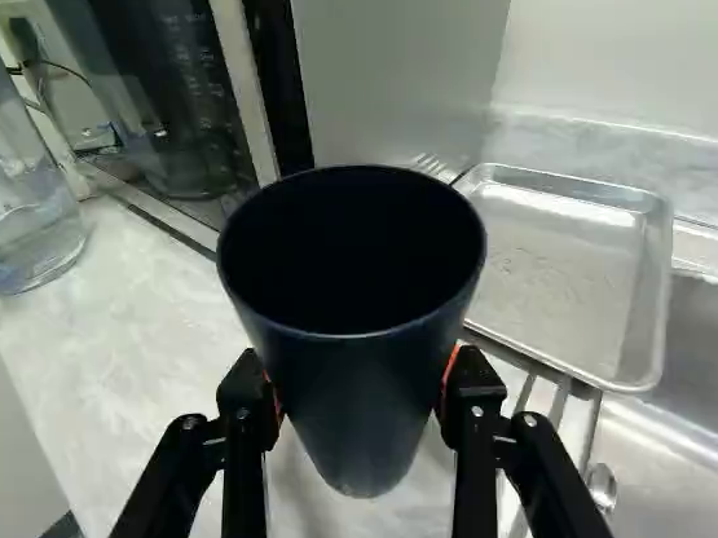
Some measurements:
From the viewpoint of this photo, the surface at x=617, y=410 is 15 inches away.
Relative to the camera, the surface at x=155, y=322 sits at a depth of 12 inches.
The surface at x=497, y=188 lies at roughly 18 inches from the camera.
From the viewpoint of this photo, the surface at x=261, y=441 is 5 inches away.
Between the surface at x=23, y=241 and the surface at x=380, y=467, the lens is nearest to the surface at x=380, y=467.
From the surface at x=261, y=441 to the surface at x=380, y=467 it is 2 inches.
